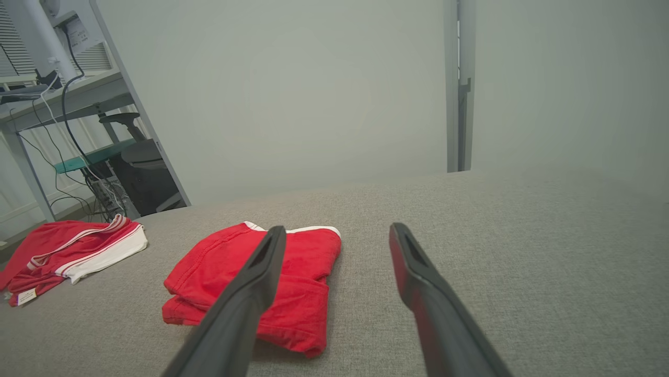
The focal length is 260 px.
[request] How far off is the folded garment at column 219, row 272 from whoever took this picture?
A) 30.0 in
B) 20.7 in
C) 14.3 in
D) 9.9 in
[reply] D)
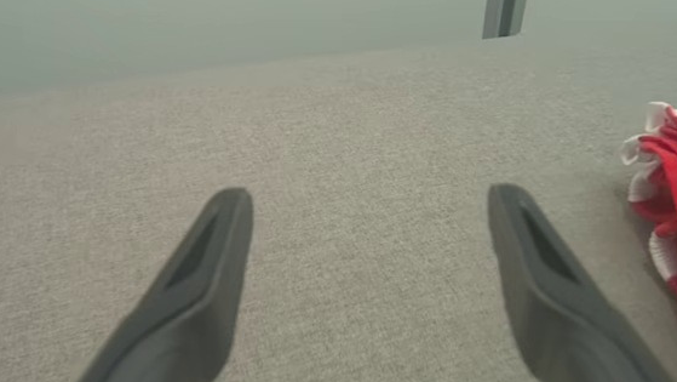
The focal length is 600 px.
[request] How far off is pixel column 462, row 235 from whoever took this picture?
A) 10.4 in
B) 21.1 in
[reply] A)
